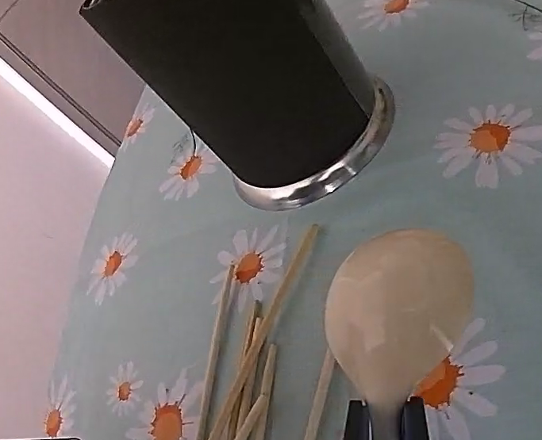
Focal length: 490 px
Depth estimate for the spot at pixel (499, 354), please.
Answer: 17.8 cm.
The spot at pixel (288, 281): less than 10 cm from camera?
Answer: No.
The spot at pixel (26, 238) or the spot at pixel (147, 387): which one is farther away from the camera?
Answer: The spot at pixel (26, 238).
Checking: how far is the spot at pixel (367, 214) from my camera right now?
Answer: 25.9 cm.
depth from camera for the spot at pixel (520, 432)
Answer: 15.5 cm.
